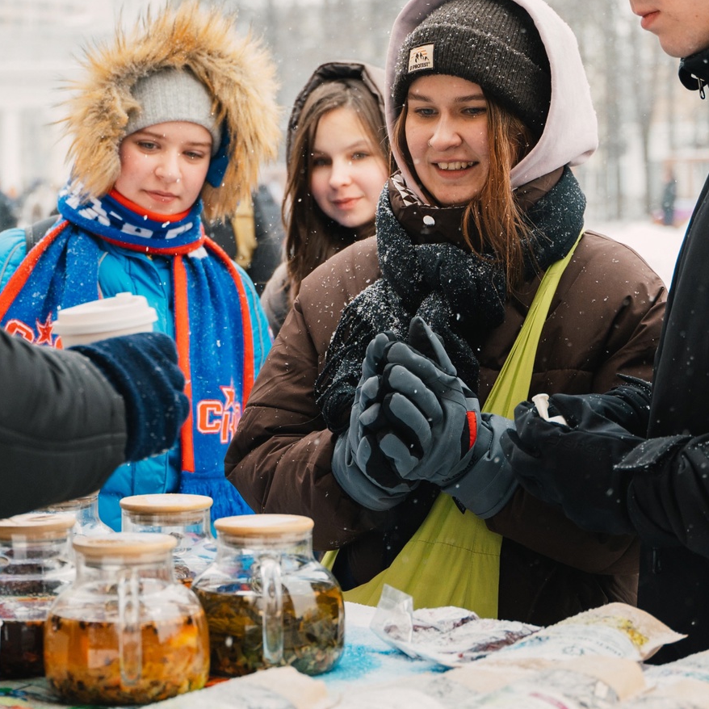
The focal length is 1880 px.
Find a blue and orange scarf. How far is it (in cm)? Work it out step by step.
Location: (194, 316)
Opposite edges: (61, 200), (247, 510)
Span in the image = sqrt((247 - 61)^2 + (510 - 200)^2) = 362 px
Actual span: about 54.5 cm
Depth = focal length * actual span / span in the image = 1880 * 54.5 / 362 = 283.0 cm
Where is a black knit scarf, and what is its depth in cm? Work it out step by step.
Location: (438, 285)
Opposite edges: (313, 392), (574, 182)
Span in the image = sqrt((574 - 313)^2 + (392 - 182)^2) = 335 px
Actual span: about 39.9 cm
Depth = focal length * actual span / span in the image = 1880 * 39.9 / 335 = 223.9 cm
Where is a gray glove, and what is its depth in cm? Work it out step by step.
Location: (442, 427)
Opposite edges: (396, 345), (492, 516)
Span in the image = sqrt((492 - 396)^2 + (516 - 345)^2) = 196 px
Actual span: about 20.4 cm
Depth = focal length * actual span / span in the image = 1880 * 20.4 / 196 = 195.7 cm
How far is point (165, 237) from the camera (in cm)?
283.6
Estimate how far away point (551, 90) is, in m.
2.32
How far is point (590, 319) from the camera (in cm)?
219.7
